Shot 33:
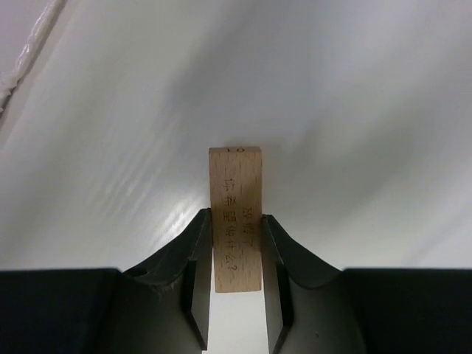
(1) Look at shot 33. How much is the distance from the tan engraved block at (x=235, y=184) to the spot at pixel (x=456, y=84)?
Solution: 0.116 m
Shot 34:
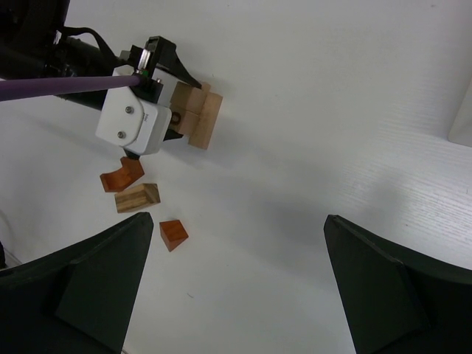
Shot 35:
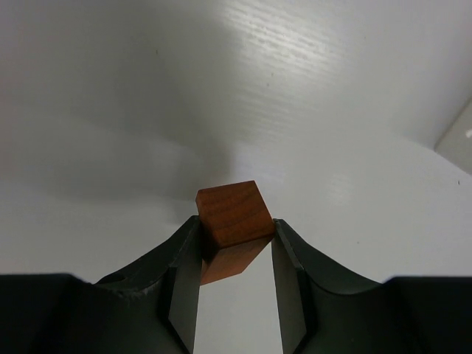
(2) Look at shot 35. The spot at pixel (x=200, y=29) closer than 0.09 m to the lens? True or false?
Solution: false
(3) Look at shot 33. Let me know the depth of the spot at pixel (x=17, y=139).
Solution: 0.148 m
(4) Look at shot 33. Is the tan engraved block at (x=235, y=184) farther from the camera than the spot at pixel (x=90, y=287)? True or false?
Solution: true
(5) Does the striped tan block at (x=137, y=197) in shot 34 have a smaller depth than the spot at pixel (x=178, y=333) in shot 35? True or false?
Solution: false
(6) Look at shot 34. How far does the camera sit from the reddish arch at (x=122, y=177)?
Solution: 0.447 m
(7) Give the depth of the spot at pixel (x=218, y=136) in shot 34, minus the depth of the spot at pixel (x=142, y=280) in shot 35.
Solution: 0.320 m
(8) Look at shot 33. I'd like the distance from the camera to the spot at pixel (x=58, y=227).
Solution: 0.164 m
